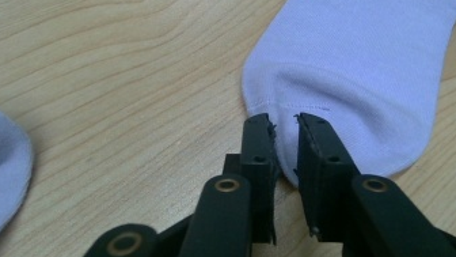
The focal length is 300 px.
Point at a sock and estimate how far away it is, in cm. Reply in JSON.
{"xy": [344, 63], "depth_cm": 12.0}
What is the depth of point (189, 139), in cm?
11.4
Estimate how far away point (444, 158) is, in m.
0.120
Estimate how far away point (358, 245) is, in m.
0.067
